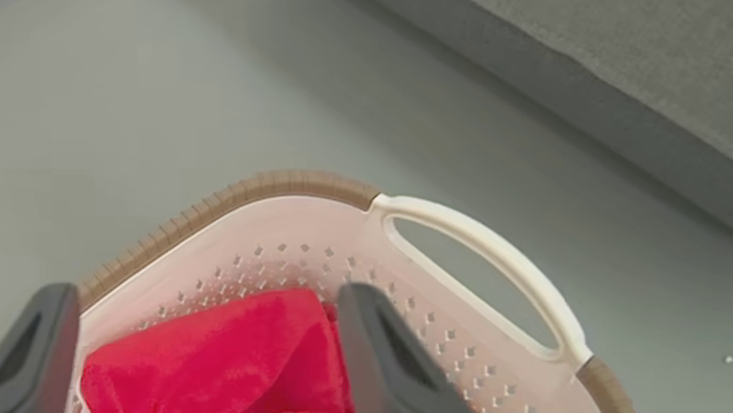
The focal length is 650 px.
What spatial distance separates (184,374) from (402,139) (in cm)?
31.7

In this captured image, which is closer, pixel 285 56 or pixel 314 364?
pixel 314 364

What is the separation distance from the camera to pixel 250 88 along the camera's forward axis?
0.587 metres

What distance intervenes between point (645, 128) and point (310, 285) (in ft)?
0.818

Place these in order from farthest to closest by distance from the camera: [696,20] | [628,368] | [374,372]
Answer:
[628,368] > [696,20] > [374,372]

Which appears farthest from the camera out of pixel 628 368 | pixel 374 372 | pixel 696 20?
pixel 628 368

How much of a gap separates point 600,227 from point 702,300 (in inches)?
3.35

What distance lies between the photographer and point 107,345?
30.1 centimetres

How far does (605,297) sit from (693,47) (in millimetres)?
184

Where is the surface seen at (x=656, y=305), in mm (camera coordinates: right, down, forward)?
(204, 72, 511)

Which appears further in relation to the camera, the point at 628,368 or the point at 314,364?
the point at 628,368

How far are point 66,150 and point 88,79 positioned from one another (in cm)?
8.4

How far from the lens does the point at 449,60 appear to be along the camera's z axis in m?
0.630

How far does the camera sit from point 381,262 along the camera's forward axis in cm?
34.8

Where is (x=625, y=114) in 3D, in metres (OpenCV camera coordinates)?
(0.166, -0.059, 0.476)

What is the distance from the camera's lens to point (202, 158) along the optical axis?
0.535 meters

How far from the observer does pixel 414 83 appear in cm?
61.1

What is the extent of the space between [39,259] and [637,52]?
428 millimetres

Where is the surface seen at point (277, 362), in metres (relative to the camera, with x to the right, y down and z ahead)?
(-0.047, 0.083, 0.338)

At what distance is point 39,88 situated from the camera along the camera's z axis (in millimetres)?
557

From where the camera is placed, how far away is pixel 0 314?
0.431 meters

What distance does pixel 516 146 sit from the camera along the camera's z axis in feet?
1.905
